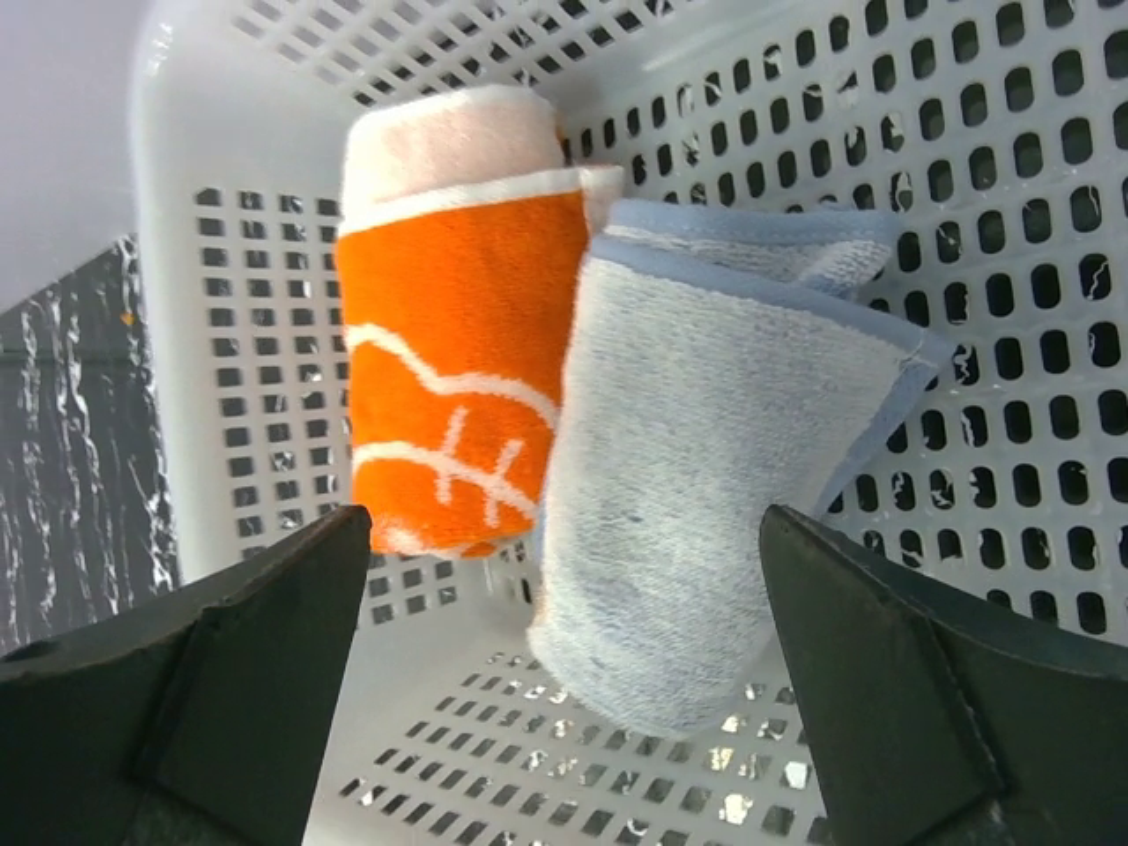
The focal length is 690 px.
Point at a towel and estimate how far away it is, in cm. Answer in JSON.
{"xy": [730, 392], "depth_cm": 15.3}
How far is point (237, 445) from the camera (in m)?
0.234
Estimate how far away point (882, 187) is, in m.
0.186
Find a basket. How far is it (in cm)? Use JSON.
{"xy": [973, 118], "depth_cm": 17.4}
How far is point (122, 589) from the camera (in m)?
0.538
